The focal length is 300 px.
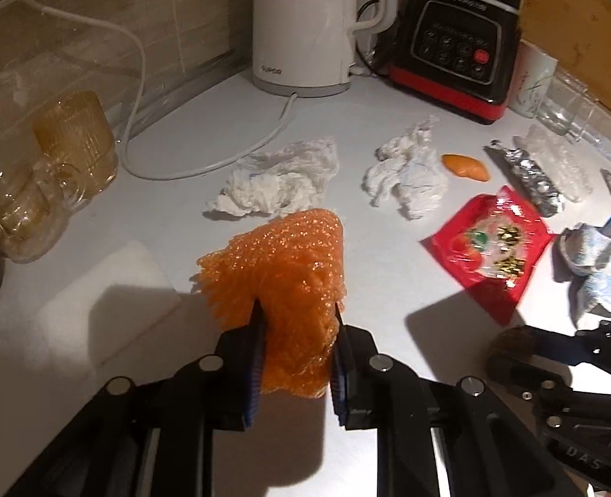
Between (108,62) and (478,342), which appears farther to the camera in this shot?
(108,62)

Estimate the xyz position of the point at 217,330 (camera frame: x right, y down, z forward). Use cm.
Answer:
(-5.4, 5.2, 17.7)

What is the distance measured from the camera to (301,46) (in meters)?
0.309

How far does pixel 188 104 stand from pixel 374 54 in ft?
1.008

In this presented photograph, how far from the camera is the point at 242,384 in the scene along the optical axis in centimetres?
6.9

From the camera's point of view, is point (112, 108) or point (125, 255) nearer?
point (125, 255)

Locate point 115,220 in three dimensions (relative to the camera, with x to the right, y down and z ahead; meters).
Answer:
(-0.166, -0.023, 0.225)

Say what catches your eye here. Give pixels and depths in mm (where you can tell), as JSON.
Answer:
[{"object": "white sponge block", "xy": [113, 294], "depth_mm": 170}, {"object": "crumpled orange foam fruit net", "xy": [285, 269]}, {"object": "pale grey worktop", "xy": [377, 290], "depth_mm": 199}, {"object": "clear glass", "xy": [566, 107]}, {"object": "white electric kettle", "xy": [304, 5], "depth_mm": 265}]

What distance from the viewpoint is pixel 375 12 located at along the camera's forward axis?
13.67 inches

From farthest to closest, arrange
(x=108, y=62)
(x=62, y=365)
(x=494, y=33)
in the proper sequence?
(x=494, y=33)
(x=108, y=62)
(x=62, y=365)

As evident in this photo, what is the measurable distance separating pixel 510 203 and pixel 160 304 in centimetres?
29.2

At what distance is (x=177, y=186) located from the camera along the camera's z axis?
252 mm

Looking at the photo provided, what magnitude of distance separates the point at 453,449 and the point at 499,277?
0.191 meters

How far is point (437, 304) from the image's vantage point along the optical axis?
194 millimetres

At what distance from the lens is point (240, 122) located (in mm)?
319

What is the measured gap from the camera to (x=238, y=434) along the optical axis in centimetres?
14.0

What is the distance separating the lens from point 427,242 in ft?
0.742

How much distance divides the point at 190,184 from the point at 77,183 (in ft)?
0.379
